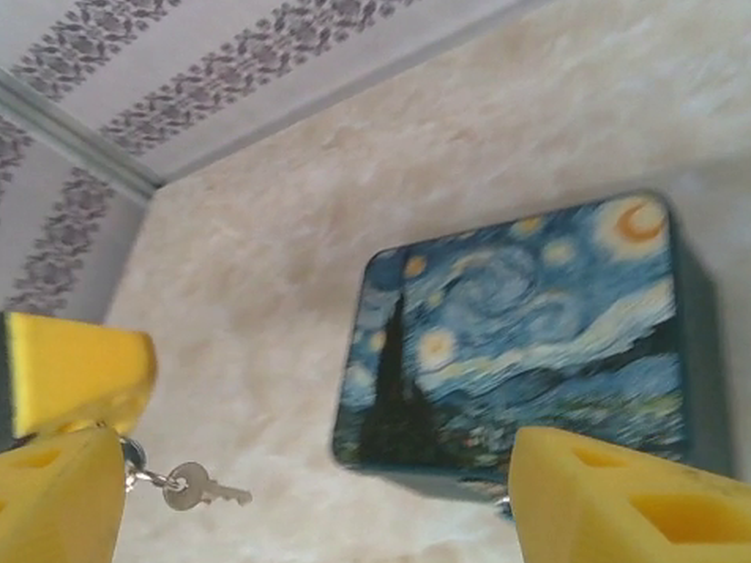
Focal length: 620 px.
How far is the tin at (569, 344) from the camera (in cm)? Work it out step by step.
Physical size ≈ 18.6 cm
Edge pixels: (344, 367), (720, 329)
Size in pixels = √((720 - 344)² + (367 - 329)²) = 378 px
Distance from the camera = focal length × physical size / size in pixels = 620 × 18.6 / 378 = 30.5 cm
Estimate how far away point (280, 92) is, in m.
0.73
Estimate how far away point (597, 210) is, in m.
0.29
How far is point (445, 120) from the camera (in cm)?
52.2
